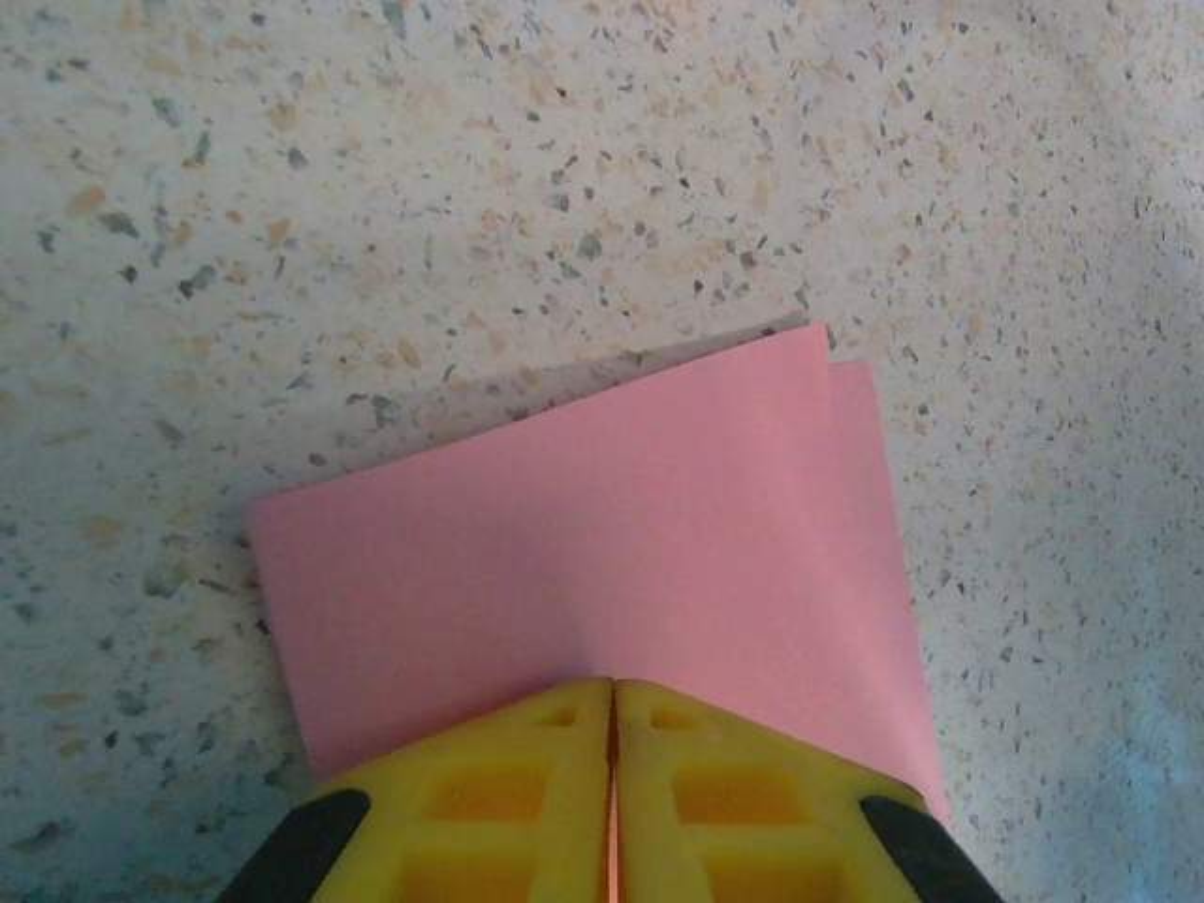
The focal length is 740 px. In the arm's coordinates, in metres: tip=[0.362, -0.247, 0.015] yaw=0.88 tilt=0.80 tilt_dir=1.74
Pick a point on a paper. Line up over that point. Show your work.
Paper: at (584, 537)
Spot straight below the gripper: (598, 714)
Error right in the image ~ -0.003 m
Error up in the image ~ 0.022 m
Image right, in the arm's axes = (cos(yaw), sin(yaw)) = (cos(0.88), sin(0.88)) = (0.637, 0.771)
Image up, in the arm's axes = (-sin(yaw), cos(yaw)) = (-0.771, 0.637)
Move = error right * image right + error up * image up = -0.003 * (0.637, 0.771) + 0.022 * (-0.771, 0.637) = (-0.019, 0.012) m
New position = tip + move = (0.362, -0.247) + (-0.019, 0.012) = (0.343, -0.235) m
Length of the move = sqrt((-0.019)**2 + 0.012**2) = 0.022 m
Lined up to begin with (within 0.02 m)? 0.022 >= 0.02, so no
